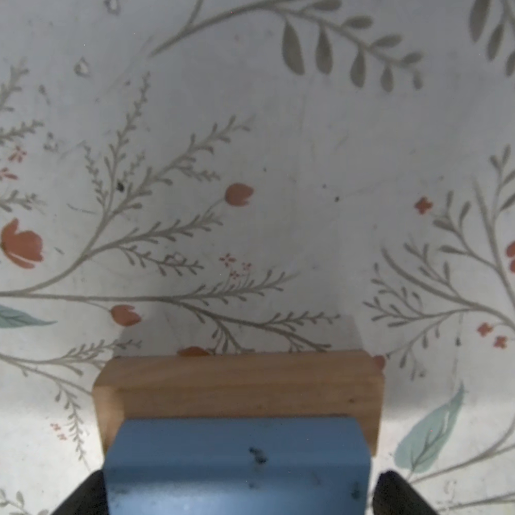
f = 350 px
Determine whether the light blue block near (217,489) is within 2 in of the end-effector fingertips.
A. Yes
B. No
A
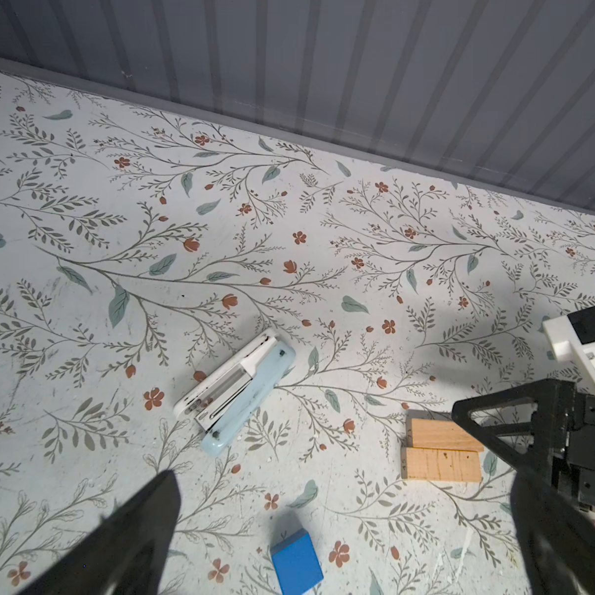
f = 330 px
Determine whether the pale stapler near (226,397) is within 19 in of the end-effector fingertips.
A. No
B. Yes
B
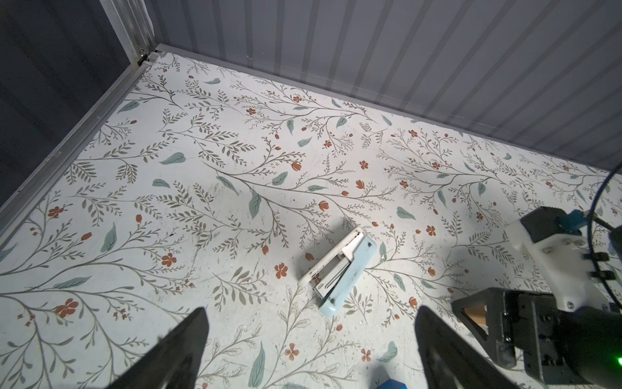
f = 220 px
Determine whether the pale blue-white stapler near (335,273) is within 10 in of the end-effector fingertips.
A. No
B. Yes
B
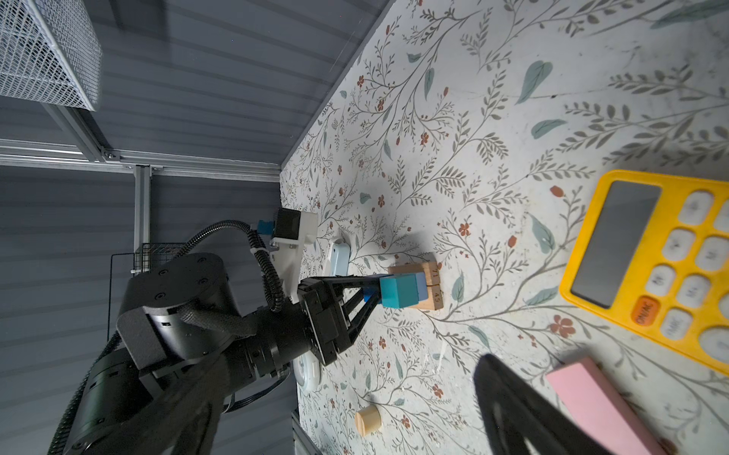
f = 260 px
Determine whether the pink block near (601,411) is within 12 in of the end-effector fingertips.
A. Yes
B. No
A
